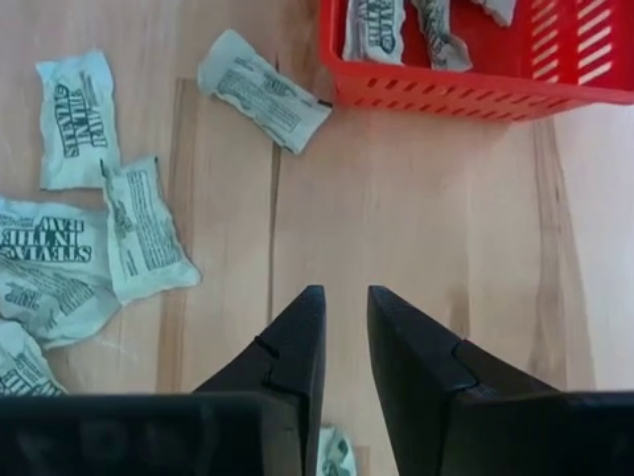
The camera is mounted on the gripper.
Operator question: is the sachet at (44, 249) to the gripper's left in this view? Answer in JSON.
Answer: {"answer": true}
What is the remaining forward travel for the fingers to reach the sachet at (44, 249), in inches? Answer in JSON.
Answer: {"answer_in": 2.2}
